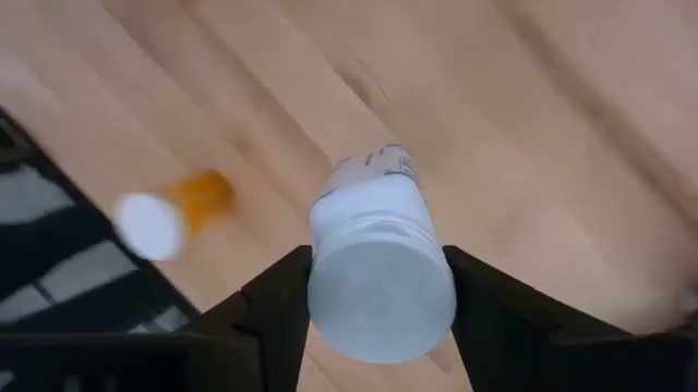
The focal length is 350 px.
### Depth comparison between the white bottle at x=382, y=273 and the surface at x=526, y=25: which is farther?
The surface at x=526, y=25

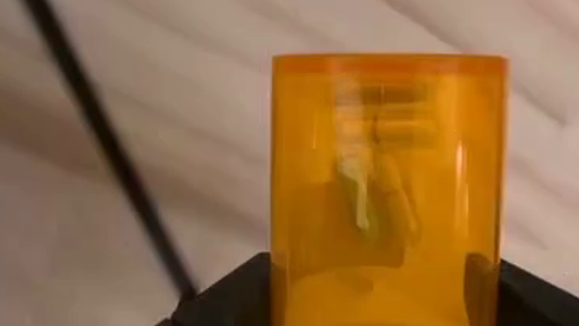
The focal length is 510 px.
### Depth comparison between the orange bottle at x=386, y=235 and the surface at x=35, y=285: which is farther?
The surface at x=35, y=285

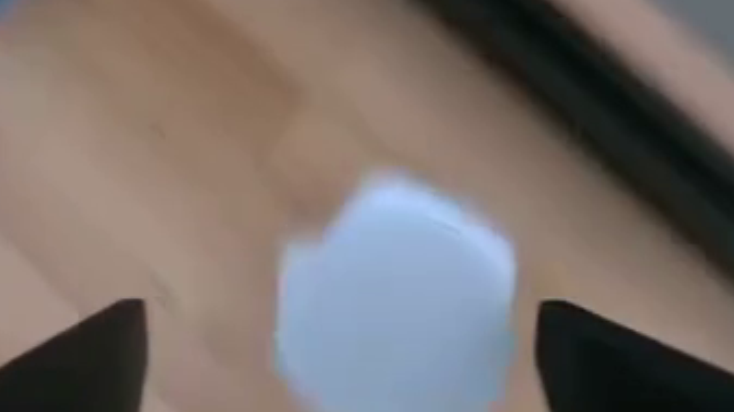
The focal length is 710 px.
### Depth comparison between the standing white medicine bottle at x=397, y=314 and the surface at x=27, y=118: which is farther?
The surface at x=27, y=118

